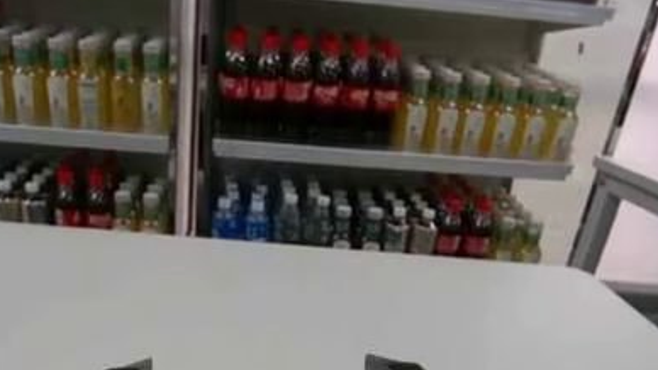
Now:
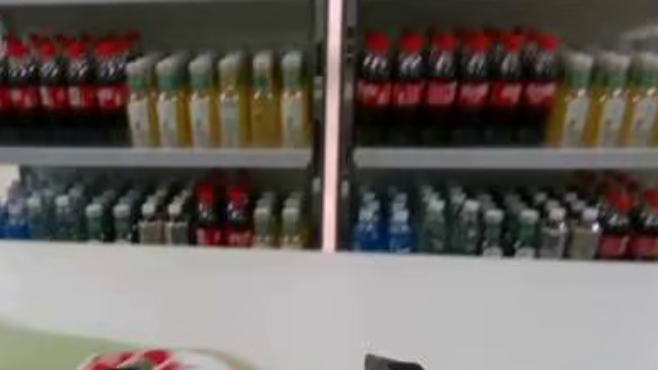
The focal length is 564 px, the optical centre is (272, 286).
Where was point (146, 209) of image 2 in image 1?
[2, 186]
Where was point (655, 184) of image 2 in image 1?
[491, 191]
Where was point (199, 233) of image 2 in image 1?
[57, 213]
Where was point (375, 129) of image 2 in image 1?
[234, 121]
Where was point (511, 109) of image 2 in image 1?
[360, 111]
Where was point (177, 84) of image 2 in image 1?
[34, 58]
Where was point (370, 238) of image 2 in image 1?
[228, 226]
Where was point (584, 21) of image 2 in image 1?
[434, 36]
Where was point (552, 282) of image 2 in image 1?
[305, 266]
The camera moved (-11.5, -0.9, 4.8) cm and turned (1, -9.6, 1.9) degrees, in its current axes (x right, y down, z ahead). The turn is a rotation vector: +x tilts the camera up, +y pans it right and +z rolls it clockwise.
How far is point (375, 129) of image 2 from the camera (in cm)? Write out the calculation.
In image 1: (234, 121)
Lens distortion: small
Without the rotation = (234, 121) rotated by (-1, 9.6, -1.9) degrees = (323, 131)
Disparity in x = 323 - 375 = -52 px
Pixels from centre = 323 - 272 = 51 px
Depth = (focal length × move right - pixels from centre × move ahead) / disparity = (564 × (-11.5) - 51 × 4.8) / (-52) = (-6486 - 244.8) / (-52) = -6730.8 / (-52) = 129.4 cm
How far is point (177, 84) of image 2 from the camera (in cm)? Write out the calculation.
In image 1: (34, 58)
Lens distortion: small
Without the rotation = (34, 58) rotated by (-1, 9.6, -1.9) degrees = (133, 87)
Disparity in x = 133 - 177 = -44 px
Pixels from centre = 133 - 272 = -139 px
Depth = (focal length × move right - pixels from centre × move ahead) / disparity = (564 × (-11.5) - (-139) × 4.8) / (-44) = (-6486 - (-667.2)) / (-44) = -5818.8 / (-44) = 132.2 cm
